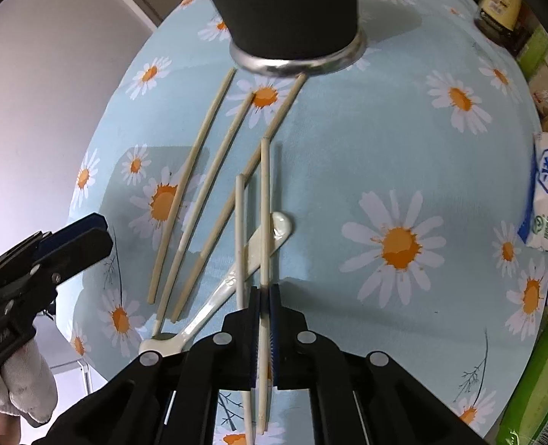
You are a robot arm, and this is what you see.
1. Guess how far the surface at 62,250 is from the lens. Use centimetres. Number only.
8.4
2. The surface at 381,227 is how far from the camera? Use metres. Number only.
0.121
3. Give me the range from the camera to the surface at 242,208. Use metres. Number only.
0.138
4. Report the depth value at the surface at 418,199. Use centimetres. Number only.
11.8
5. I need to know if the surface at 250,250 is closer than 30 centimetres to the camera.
yes
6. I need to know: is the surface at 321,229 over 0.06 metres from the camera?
yes
